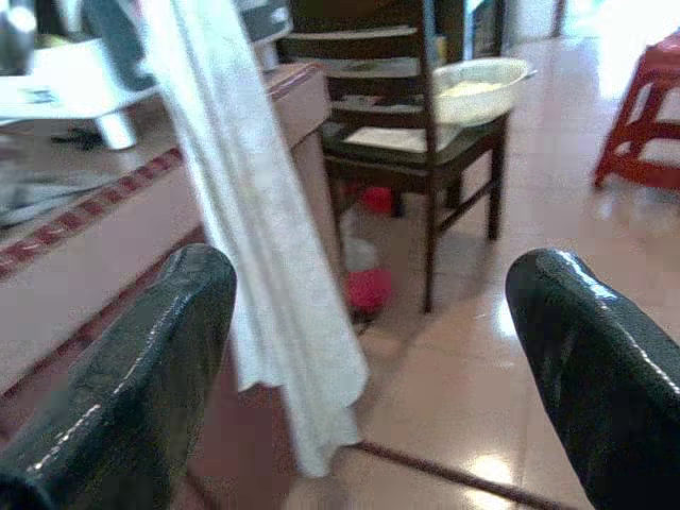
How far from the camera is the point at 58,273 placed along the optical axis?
318mm

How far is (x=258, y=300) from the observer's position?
495 millimetres

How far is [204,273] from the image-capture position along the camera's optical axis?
85 millimetres

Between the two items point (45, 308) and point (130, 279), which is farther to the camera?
point (130, 279)

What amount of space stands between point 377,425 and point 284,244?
0.569 metres

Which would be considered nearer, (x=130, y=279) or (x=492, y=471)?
(x=130, y=279)

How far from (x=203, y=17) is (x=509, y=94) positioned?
2.641 feet

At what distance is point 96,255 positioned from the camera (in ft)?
1.124

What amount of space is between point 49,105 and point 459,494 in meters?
0.858

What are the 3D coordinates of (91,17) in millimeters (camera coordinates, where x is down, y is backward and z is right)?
(-190, -344, -203)

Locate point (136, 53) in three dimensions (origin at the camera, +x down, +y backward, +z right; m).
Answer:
(-0.177, -0.379, -0.183)

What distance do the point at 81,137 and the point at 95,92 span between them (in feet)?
0.370

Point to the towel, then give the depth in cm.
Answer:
[256, 235], 47.0 cm

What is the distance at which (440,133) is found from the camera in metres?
1.001

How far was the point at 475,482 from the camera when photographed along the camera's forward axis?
79.5 cm

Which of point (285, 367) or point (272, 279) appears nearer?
point (272, 279)

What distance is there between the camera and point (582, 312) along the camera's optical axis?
0.073 m

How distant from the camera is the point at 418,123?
86.3 cm
